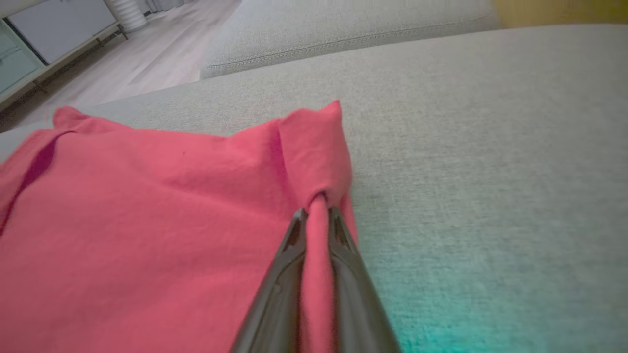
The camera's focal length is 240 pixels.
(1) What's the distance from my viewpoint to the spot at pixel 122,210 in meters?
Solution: Approximately 0.116 m.
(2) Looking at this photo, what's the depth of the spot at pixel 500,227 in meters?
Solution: Estimated at 0.100 m.
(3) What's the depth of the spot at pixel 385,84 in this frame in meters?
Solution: Roughly 0.186 m from the viewpoint.
